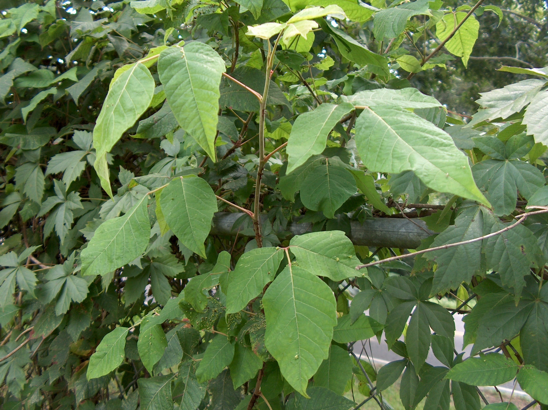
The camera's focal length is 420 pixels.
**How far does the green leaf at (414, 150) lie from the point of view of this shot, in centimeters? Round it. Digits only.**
40

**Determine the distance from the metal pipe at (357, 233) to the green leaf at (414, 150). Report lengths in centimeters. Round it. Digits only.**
26

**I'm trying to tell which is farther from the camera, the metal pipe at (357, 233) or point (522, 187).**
metal pipe at (357, 233)

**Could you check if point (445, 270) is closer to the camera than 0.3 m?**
No.

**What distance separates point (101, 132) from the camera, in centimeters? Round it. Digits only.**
43

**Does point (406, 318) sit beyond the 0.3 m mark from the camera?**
Yes.

